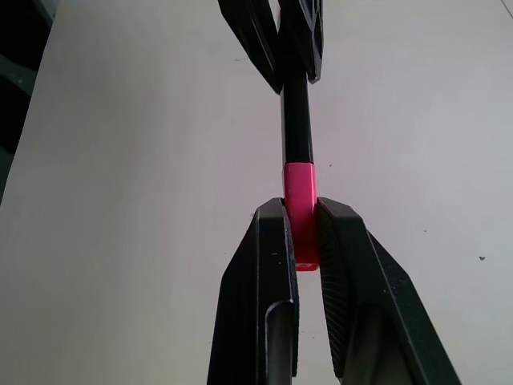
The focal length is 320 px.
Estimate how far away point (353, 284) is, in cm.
6.1
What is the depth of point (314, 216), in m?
0.096
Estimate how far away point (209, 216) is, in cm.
17.8
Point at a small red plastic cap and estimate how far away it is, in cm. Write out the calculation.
Pixel: (300, 184)
Opposite edges: (299, 162), (303, 271)
Size in the image = √((303 − 299)² + (271 − 162)²) = 109 px
Physical size ≈ 3.4 cm
Distance = focal length × physical size ÷ size in the image = 320 × 3.4 ÷ 109 = 10.0 cm
